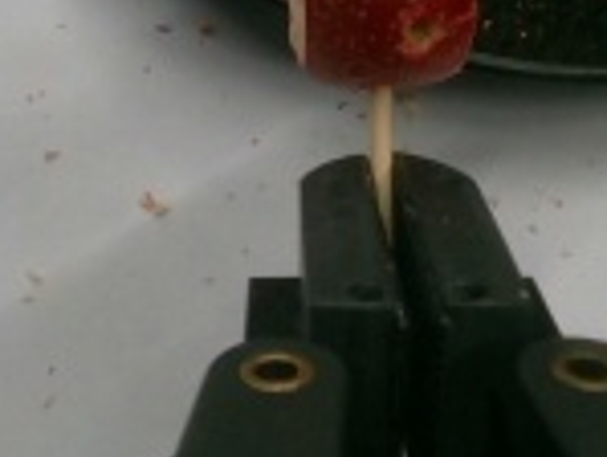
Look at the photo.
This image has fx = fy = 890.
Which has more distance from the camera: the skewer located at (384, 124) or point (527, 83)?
point (527, 83)
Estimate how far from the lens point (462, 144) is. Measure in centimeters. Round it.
18 cm
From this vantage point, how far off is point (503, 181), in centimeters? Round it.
17 cm
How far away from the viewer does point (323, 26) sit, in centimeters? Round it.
9 cm
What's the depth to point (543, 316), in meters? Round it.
0.08 m
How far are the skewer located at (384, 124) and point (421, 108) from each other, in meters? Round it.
0.08 m
